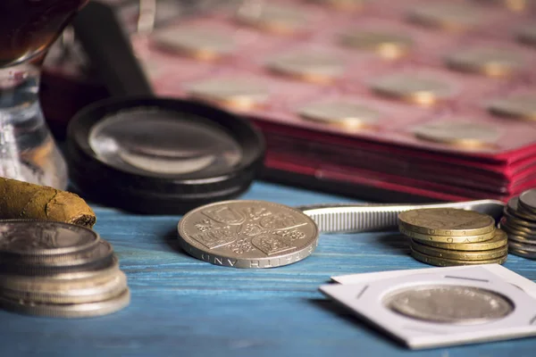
Distance between the silver coin at 247,235 and the metal tweezers at 382,214 please
(in inches) Answer in a sentence.
Answer:
I get 1.9in.
How far into the scene is the silver coin at 247,235, counting from the camera? (in inches) Tell me briefly.
Answer:
Around 16.0in.
What depth would a depth sensor at the camera report for the metal tweezers? (in inches) Tell me briefly.
Answer:
17.0in.
How far off is point 511,253 from whoever took this picture? (in inches) Answer in a sentence.
Answer:
It's roughly 16.6in from the lens.
Any idea how far point 533,253 is from point 511,253? (in inches) Tell me briefly.
Answer:
About 0.3in, straight-line.
Given point 299,58 and point 533,253, return the one closer to the camera. Tell me briefly.
Answer:
Point 533,253, I think.
Would you say point 431,171 sits under 40in away from the camera? Return a boolean.
Answer:
true
How far is point 431,171 to point 299,58? (in inches) Tell me briefly.
Answer:
Close to 5.4in.
